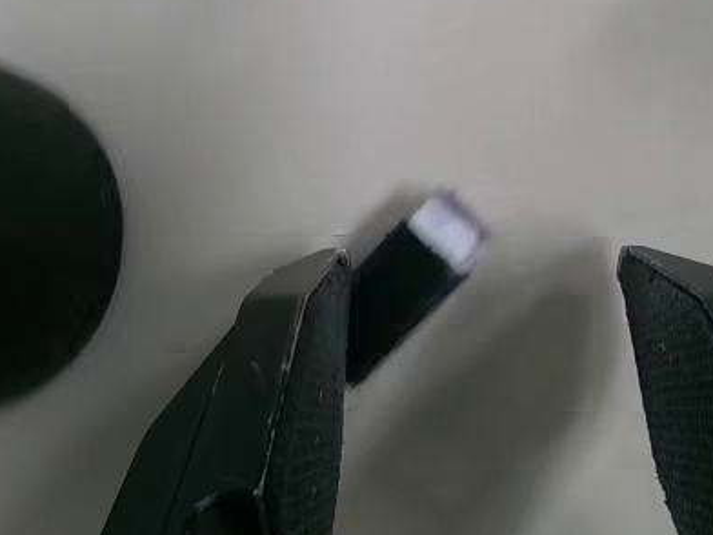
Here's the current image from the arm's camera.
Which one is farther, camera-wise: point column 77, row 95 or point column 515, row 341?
Point column 77, row 95, I'd say.

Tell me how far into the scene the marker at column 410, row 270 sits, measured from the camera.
The camera is 10.9 centimetres from the marker at column 410, row 270.

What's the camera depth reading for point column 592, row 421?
It's about 10.3 centimetres away.

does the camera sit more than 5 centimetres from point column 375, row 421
Yes

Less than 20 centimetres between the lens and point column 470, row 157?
Yes

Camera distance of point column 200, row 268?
The camera is 12.3 centimetres from point column 200, row 268.

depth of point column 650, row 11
10.6 centimetres or so.

